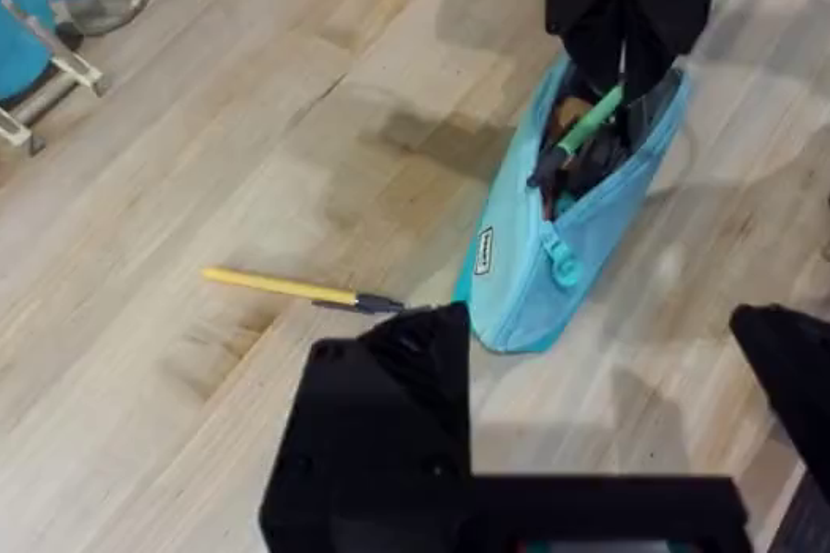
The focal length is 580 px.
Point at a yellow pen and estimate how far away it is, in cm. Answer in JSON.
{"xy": [279, 285], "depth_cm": 40.9}
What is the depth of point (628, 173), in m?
0.35
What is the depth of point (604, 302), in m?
0.42
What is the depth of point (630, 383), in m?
0.40
